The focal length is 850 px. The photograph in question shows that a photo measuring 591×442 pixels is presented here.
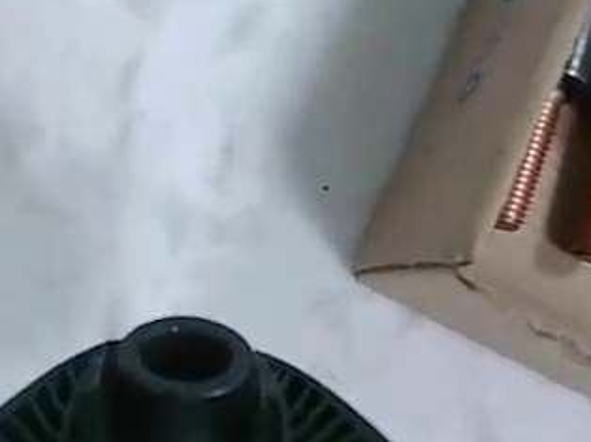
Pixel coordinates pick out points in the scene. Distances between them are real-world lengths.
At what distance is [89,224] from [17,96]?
2.9 centimetres

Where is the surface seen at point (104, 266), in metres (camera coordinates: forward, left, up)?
(0.164, 0.037, -0.009)

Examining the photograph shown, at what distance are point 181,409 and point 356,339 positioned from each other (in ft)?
0.22

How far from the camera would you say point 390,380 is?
0.17 m

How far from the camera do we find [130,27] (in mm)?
170

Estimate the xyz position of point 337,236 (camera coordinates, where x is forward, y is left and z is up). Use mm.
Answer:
(175, -9, -3)

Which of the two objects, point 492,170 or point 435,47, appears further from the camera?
point 435,47

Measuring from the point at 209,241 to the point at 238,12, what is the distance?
0.155 ft

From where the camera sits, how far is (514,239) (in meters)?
0.18

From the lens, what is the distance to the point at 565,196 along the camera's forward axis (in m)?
0.18

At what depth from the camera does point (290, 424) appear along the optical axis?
0.11 meters

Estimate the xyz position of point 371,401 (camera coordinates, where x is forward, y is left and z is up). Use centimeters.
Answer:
(17.3, -1.6, -3.7)

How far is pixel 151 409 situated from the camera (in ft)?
0.37

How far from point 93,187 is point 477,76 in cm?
7.5

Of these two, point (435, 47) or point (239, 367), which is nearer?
point (239, 367)

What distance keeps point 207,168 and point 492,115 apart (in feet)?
0.19

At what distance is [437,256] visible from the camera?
13.3cm

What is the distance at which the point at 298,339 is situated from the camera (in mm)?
171

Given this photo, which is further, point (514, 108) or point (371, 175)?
point (371, 175)

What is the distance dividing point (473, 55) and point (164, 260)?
2.82 inches

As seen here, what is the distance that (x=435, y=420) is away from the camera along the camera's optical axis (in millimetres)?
175
